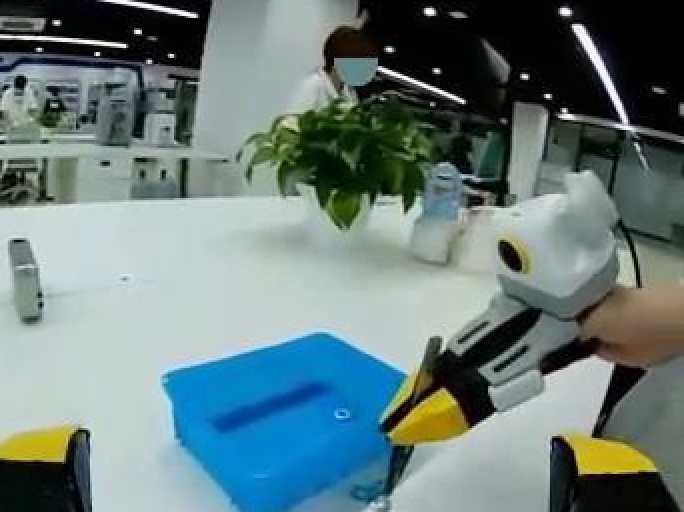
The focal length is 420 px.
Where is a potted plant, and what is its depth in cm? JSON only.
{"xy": [349, 155], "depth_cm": 73.9}
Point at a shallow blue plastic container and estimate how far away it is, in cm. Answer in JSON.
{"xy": [277, 423], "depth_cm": 32.0}
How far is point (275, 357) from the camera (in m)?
0.345
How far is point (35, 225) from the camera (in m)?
0.736
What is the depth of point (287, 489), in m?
0.220
